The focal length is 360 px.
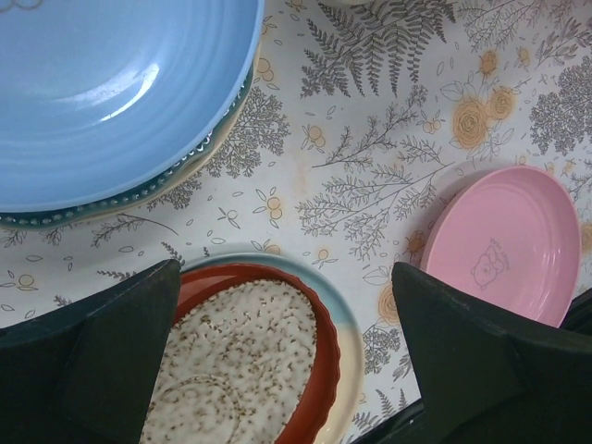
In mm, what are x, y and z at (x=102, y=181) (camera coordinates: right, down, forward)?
(-79, -19, 153)

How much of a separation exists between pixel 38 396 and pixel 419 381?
0.106 m

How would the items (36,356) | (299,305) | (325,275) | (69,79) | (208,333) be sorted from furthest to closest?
(325,275) → (299,305) → (208,333) → (69,79) → (36,356)

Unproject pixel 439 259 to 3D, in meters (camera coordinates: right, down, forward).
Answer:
(0.137, 0.031, 0.327)

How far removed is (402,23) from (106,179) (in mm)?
254

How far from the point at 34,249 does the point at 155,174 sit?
120 millimetres

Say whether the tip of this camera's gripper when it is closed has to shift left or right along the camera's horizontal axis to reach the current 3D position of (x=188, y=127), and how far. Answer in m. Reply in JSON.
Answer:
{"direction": "left", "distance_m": 0.044}

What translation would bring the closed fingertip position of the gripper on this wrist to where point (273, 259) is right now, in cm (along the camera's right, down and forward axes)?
(-0.9, 0.6, 10.7)

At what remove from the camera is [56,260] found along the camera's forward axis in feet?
0.726

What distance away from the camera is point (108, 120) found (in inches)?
6.36

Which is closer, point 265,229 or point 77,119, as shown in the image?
point 77,119

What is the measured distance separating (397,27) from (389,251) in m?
0.180

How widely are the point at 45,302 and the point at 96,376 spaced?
172 millimetres

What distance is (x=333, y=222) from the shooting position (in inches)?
11.28

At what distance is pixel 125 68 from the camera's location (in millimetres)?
163

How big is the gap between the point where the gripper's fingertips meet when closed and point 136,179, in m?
0.073

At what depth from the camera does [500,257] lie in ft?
1.159

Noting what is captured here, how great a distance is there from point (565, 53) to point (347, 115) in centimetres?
25.4

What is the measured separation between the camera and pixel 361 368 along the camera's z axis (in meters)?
0.298

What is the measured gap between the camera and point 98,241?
228 millimetres

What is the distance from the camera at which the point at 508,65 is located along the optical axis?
1.078 ft

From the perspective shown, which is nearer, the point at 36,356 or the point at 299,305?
the point at 36,356

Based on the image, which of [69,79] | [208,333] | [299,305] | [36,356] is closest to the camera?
[36,356]

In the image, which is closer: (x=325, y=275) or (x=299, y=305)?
(x=299, y=305)

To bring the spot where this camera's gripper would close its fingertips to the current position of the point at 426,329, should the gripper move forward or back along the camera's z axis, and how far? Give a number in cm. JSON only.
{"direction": "back", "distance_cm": 3.7}

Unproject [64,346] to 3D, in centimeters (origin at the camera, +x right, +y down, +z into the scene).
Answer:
(-4.6, 2.5, 7.4)

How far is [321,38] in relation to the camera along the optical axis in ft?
0.859
